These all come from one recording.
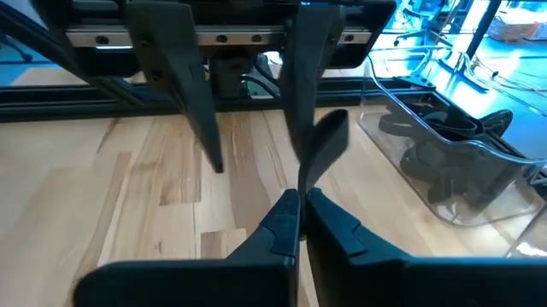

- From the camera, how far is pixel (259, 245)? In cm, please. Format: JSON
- {"value_cm": 6.3}
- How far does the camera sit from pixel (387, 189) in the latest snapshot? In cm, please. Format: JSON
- {"value_cm": 33.3}
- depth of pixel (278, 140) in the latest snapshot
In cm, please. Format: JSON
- {"value_cm": 39.5}
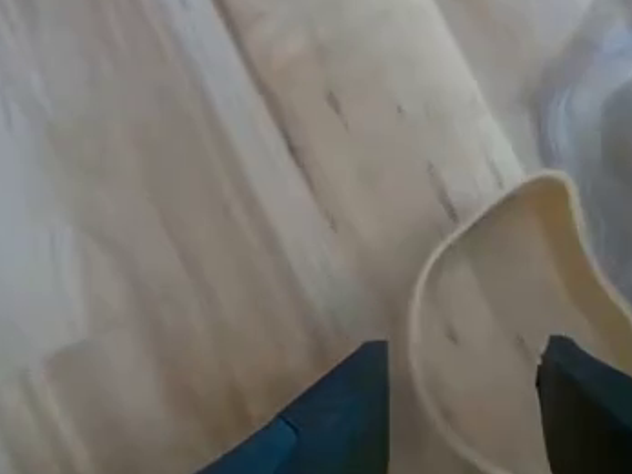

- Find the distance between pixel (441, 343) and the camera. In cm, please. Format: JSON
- {"value_cm": 12.1}
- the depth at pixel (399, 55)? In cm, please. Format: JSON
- {"value_cm": 13.3}
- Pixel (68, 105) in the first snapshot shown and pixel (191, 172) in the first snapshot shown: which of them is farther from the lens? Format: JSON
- {"value": "pixel (68, 105) in the first snapshot shown"}
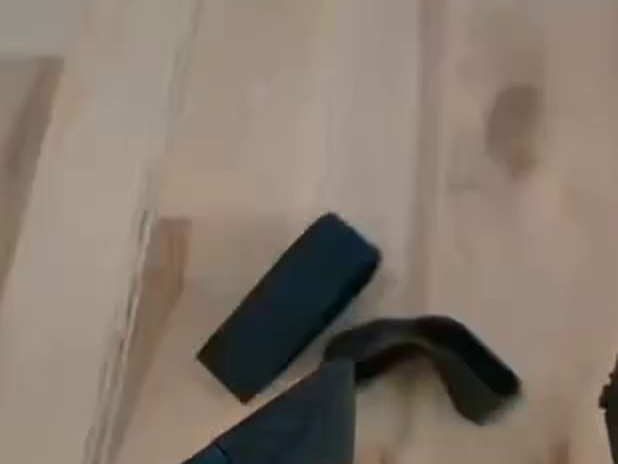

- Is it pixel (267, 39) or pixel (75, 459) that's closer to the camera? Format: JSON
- {"value": "pixel (75, 459)"}
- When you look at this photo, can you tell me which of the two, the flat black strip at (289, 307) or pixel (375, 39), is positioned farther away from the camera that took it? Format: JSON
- {"value": "pixel (375, 39)"}
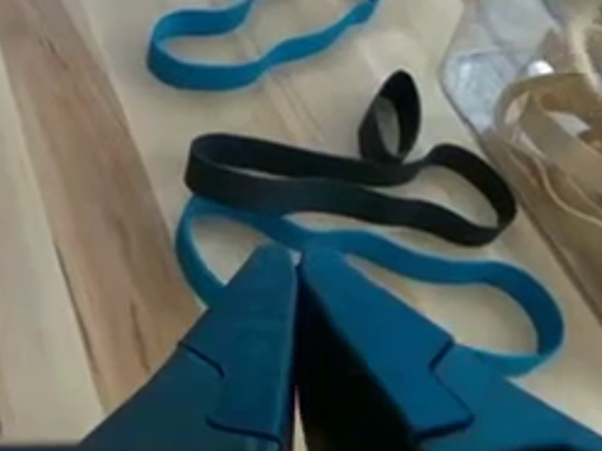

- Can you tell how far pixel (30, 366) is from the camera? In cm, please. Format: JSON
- {"value_cm": 25.7}
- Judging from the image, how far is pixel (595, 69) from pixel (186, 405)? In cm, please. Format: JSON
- {"value_cm": 35.4}
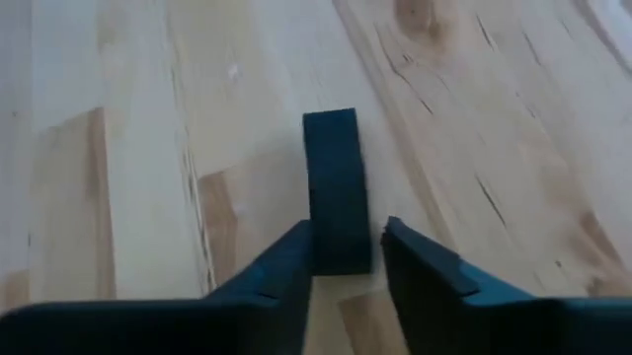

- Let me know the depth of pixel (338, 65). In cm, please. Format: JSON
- {"value_cm": 13.6}
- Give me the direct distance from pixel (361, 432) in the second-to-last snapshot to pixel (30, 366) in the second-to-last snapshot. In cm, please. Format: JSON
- {"value_cm": 20.7}
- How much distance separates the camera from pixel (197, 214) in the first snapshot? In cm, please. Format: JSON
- {"value_cm": 28.7}
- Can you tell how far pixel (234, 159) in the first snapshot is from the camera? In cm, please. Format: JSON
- {"value_cm": 35.8}
